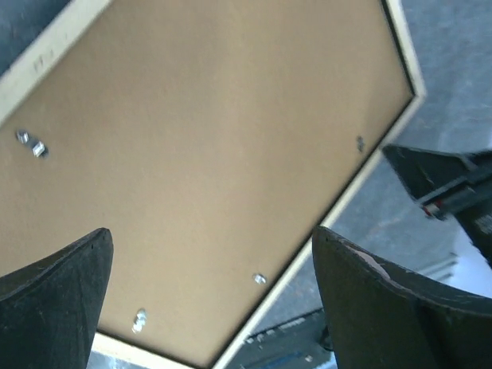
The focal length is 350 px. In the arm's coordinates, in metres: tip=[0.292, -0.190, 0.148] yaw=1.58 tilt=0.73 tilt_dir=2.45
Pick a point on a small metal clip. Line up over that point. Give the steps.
Small metal clip: pixel (28, 139)
Going straight down, the gripper lands at: (120, 163)
Gap right in the picture ≈ -0.060 m
Gap up in the picture ≈ 0.025 m
Picture right, in the arm's axes = (cos(yaw), sin(yaw)) = (cos(1.58), sin(1.58)) = (-0.009, 1.000)
Picture up, in the arm's axes = (-sin(yaw), cos(yaw)) = (-1.000, -0.009)
Move = gap right * picture right + gap up * picture up = -0.060 * (-0.009, 1.000) + 0.025 * (-1.000, -0.009) = (-0.024, -0.060) m
Goal = tip + move = (0.292, -0.190) + (-0.024, -0.060) = (0.268, -0.250) m
Length of the move = sqrt((-0.024)^2 + (-0.060)^2) = 0.065 m
Already lined up (within 0.02 m)? 0.065 >= 0.02, so no
